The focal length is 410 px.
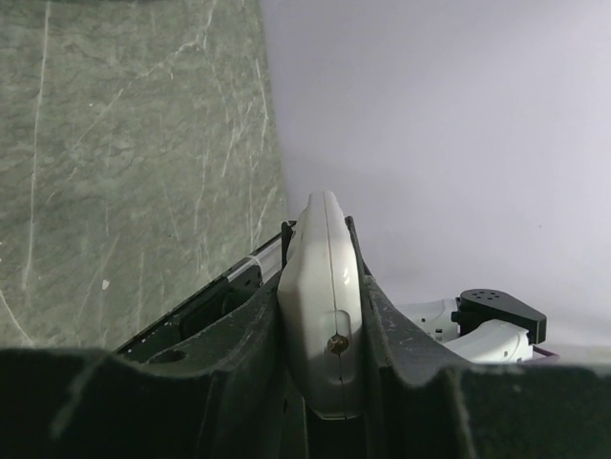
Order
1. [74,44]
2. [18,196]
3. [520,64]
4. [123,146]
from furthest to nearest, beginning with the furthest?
[520,64], [123,146], [74,44], [18,196]

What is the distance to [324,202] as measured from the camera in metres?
0.153

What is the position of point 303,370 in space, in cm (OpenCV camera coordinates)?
(0.0, 3.9, 11.3)

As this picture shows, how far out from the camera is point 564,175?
66.3 centimetres

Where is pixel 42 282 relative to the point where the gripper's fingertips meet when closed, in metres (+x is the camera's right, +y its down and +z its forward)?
(-0.242, 0.029, 0.241)

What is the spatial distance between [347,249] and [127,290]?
419 mm

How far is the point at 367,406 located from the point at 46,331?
1.263 ft

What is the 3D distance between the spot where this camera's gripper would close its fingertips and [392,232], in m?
0.674

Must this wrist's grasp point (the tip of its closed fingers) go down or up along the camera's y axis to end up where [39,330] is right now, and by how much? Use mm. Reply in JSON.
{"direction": "down", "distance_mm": 72}

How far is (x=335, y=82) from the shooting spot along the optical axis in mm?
746

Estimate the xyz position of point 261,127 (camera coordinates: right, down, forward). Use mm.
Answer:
(-75, -177, 730)

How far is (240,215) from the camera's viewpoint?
67.6 centimetres

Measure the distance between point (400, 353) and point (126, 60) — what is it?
1.600 ft

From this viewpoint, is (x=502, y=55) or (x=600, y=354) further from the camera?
(x=600, y=354)

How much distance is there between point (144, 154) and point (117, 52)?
4.31 inches

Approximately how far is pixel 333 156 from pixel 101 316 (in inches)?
19.38

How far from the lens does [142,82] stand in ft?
1.611

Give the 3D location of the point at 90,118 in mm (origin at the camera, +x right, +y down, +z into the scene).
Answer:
(-212, -111, 430)

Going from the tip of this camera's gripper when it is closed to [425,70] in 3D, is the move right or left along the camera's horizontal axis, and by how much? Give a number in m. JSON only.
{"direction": "right", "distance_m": 0.196}

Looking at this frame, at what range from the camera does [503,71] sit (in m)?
0.641

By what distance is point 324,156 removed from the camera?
797 millimetres

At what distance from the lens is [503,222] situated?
2.375ft

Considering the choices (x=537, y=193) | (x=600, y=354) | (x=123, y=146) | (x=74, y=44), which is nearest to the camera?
(x=74, y=44)

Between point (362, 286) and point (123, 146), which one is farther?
point (123, 146)

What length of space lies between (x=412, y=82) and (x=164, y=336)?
0.553 meters

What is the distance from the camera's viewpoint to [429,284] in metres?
0.814

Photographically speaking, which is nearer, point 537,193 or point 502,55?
point 502,55
